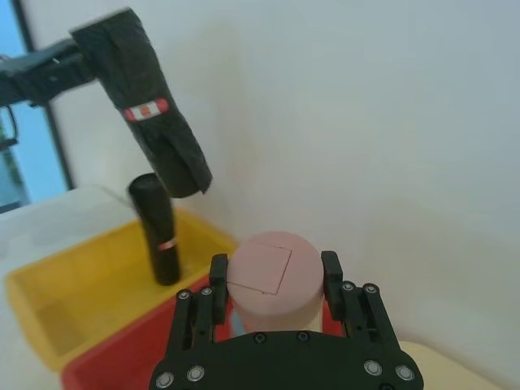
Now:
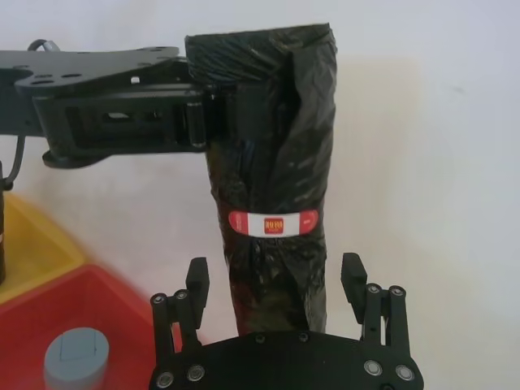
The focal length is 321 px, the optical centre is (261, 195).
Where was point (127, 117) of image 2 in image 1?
moved
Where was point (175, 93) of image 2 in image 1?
moved
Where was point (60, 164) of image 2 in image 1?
moved
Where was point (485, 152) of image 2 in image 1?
out of view
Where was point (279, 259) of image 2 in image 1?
moved
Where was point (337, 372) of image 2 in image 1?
on the gripper
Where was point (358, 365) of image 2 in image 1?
on the gripper
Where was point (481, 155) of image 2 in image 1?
out of view
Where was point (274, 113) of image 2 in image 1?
moved
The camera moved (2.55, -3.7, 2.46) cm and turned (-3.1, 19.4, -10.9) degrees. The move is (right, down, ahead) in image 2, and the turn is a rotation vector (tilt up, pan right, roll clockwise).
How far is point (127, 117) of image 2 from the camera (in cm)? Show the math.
Match in image 1: it moved, so can't triangulate
Depth by eye ~ 9.0 cm
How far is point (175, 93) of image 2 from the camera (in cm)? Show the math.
Match in image 1: it moved, so can't triangulate
Depth by eye ~ 8.8 cm
